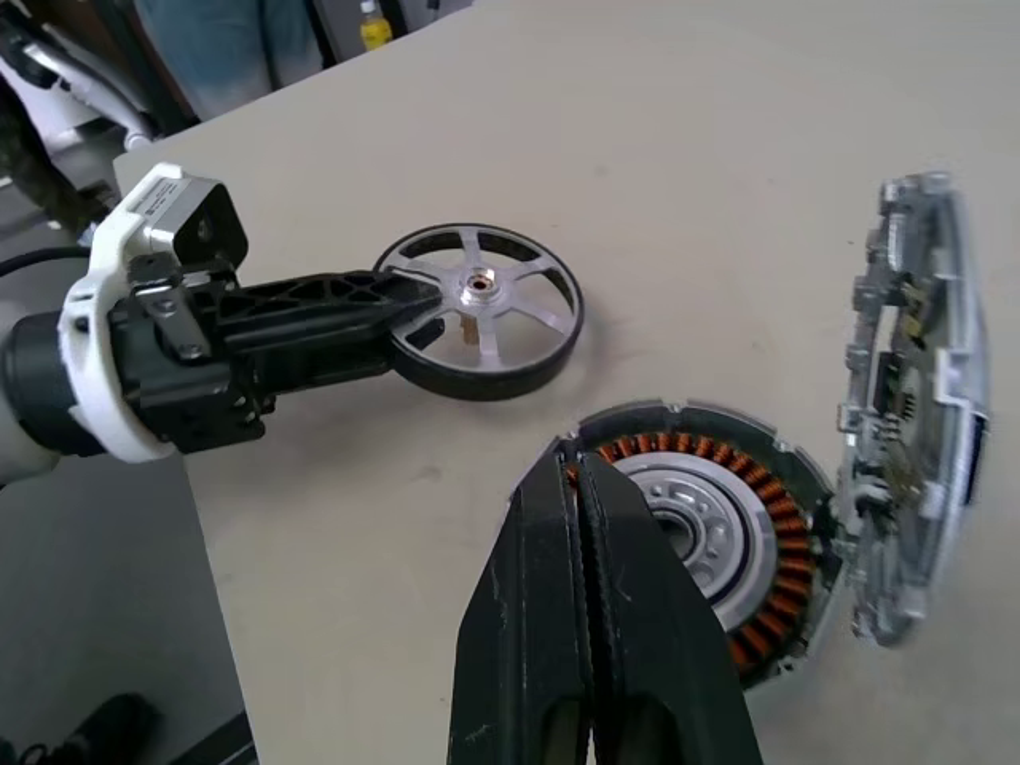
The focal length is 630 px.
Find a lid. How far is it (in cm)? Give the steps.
Location: (915, 407)
Edge pixels: (886, 645), (940, 174)
Span in the image = sqrt((940 - 886)^2 + (645 - 174)^2) = 474 px
Real span ≈ 7.9 cm
Distance = focal length * real span / span in the image = 630 * 7.9 / 474 = 10.5 cm
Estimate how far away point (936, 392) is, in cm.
8.6
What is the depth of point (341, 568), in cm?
21.1
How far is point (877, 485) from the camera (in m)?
0.132
